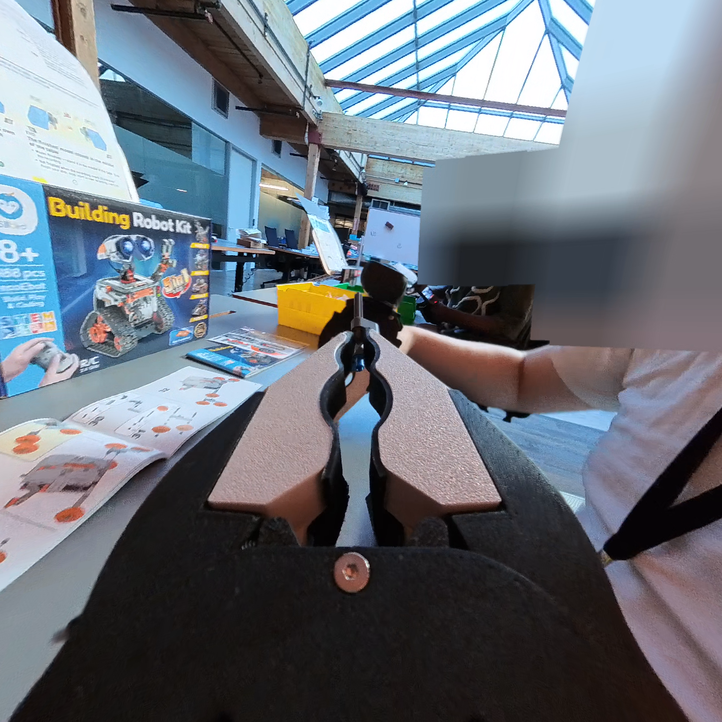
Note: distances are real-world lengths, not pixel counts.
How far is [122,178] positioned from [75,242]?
0.861 feet

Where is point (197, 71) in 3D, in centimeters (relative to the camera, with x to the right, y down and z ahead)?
(-255.3, -452.2, 473.3)

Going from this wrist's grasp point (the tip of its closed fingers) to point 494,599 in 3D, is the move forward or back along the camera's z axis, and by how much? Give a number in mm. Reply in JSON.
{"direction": "back", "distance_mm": 106}

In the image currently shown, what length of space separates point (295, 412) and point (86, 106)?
0.700 meters

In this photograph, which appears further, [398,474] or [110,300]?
[110,300]

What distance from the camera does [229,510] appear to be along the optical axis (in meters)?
0.064

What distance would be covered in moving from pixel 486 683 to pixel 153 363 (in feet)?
1.808

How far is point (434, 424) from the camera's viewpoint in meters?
0.083

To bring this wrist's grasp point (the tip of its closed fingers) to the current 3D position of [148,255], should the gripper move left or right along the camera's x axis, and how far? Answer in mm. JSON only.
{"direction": "left", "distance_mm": 311}

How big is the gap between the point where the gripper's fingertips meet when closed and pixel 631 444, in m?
0.269

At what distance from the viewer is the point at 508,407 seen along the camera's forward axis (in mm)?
496

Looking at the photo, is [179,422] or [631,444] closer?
[631,444]

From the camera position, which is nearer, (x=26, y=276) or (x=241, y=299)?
(x=26, y=276)

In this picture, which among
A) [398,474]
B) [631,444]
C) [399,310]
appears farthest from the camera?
[399,310]

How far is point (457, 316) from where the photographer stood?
1.220m

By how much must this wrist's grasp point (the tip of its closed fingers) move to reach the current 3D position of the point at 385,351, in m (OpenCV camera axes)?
(0.010, 0.011, -0.037)

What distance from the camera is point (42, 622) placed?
0.543 feet

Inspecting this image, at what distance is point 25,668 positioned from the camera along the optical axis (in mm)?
148

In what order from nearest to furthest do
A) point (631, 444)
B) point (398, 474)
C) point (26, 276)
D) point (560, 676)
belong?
point (560, 676)
point (398, 474)
point (631, 444)
point (26, 276)

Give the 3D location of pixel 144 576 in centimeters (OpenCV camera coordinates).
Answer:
(-3.8, 3.8, 5.3)

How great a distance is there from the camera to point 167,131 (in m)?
4.563

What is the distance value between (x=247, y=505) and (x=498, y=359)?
47.9cm

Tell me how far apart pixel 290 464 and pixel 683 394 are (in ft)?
0.997

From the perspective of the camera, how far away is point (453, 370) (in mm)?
463

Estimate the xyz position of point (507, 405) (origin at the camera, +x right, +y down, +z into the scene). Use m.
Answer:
(0.238, 0.072, 0.491)

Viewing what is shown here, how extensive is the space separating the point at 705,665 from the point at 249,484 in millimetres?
273

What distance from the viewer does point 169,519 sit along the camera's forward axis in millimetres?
62
